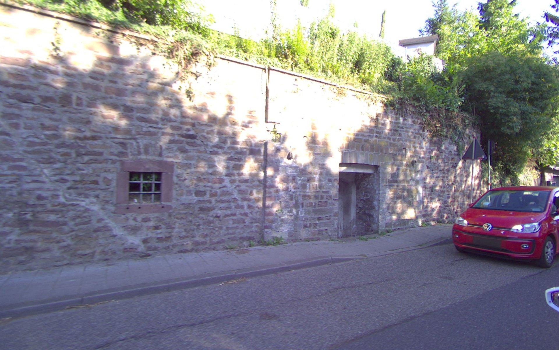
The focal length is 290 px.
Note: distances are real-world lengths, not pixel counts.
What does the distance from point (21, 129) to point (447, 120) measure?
11.4 m

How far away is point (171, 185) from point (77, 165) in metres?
1.46

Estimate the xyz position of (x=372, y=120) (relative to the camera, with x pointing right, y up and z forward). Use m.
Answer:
(2.59, 1.54, 8.18)

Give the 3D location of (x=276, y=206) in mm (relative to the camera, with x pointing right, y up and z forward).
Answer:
(-127, -636, 6552)

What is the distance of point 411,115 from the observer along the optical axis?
30.1ft

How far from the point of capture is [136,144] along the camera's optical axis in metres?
5.05

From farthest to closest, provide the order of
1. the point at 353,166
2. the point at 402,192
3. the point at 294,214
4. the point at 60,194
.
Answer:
the point at 402,192, the point at 353,166, the point at 294,214, the point at 60,194

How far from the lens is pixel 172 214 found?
5.42 meters

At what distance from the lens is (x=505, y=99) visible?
10.8 metres

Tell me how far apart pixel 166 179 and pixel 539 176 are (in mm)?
20723

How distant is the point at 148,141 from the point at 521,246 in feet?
23.6

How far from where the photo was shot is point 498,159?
1265cm

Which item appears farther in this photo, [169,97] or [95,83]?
[169,97]

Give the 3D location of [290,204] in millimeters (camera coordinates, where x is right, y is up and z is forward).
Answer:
(207, -607, 6734)

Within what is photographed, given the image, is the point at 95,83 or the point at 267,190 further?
the point at 267,190

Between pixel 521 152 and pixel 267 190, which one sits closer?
pixel 267 190

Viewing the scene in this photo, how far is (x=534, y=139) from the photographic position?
12284mm

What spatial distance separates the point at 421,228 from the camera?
8.70 meters

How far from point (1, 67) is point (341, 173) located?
25.6 ft

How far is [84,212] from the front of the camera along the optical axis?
4.67m

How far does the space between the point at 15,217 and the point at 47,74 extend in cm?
212

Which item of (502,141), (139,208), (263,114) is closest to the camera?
(139,208)

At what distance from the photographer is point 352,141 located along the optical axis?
7.75 m
